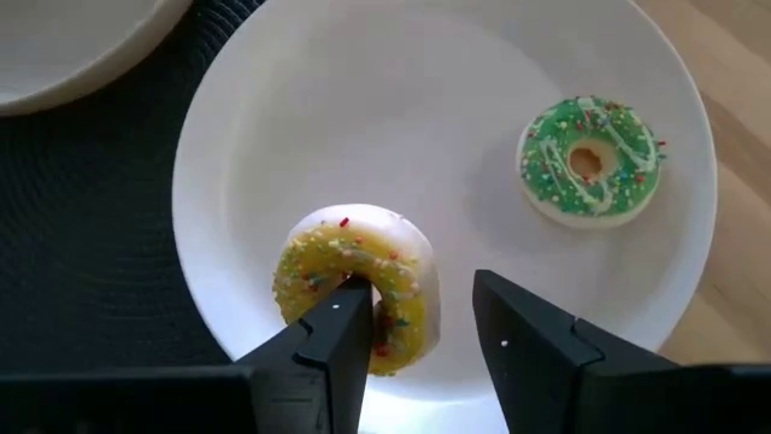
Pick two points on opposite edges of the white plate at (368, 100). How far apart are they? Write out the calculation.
Actual size ≈ 19.4 cm
Opposite edges: (174, 216), (713, 216)
Apparent size = 713 - 174 = 539 px
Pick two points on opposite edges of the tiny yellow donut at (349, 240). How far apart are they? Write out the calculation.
Actual size ≈ 4.4 cm
Opposite edges: (289, 236), (438, 327)
Apparent size = sqrt((438 - 289)^2 + (327 - 236)^2) = 175 px
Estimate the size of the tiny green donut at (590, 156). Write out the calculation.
Actual size ≈ 4.9 cm
Opposite edges: (520, 140), (656, 185)
Apparent size = sqrt((656 - 520)^2 + (185 - 140)^2) = 143 px
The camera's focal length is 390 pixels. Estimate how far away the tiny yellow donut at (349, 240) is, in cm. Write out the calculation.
Distance = focal length * actual size / apparent size = 390 * 4.4 / 175 = 9.8 cm
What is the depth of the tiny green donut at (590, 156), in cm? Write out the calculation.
Distance = focal length * actual size / apparent size = 390 * 4.9 / 143 = 13.4 cm
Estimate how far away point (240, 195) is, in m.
0.17
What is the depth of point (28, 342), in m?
0.17
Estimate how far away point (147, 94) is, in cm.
19.5
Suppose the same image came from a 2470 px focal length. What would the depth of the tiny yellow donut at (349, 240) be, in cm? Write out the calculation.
Distance = focal length * actual size / apparent size = 2470 * 4.4 / 175 = 62.1 cm
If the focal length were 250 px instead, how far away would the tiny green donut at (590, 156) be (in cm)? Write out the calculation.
Distance = focal length * actual size / apparent size = 250 * 4.9 / 143 = 8.6 cm
